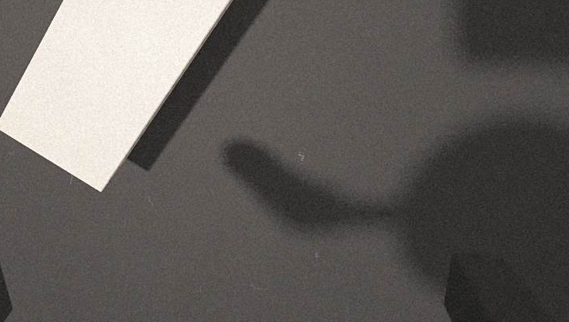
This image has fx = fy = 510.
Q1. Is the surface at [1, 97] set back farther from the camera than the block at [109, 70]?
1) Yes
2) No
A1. 1)

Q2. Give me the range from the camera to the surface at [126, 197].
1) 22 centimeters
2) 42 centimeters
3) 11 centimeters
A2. 1)

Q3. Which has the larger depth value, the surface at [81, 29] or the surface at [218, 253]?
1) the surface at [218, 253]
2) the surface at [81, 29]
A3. 1)

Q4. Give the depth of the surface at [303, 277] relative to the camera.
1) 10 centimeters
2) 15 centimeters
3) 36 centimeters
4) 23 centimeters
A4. 4)

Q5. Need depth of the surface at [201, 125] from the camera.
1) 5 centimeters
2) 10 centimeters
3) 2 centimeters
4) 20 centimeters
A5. 4)

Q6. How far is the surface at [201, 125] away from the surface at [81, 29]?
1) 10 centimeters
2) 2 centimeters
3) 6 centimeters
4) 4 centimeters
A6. 3)

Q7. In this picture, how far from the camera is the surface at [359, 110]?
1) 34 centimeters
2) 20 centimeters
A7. 2)

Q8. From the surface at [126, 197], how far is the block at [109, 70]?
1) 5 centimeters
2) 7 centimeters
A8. 2)

